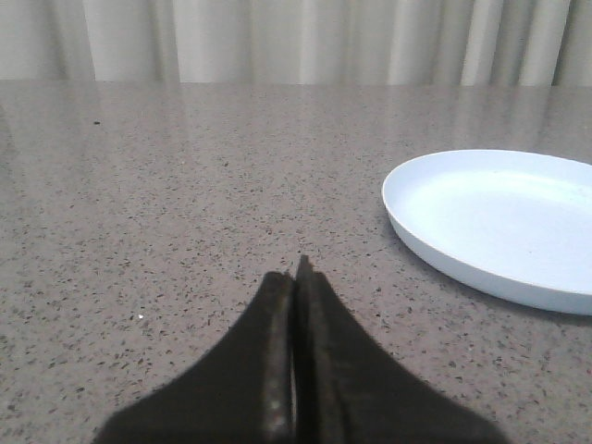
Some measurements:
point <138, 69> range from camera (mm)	688
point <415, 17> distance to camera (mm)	634
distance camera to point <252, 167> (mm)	384
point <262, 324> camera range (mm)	86
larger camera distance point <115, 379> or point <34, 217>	point <34, 217>
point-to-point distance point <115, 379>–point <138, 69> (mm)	596
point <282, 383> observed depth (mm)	68
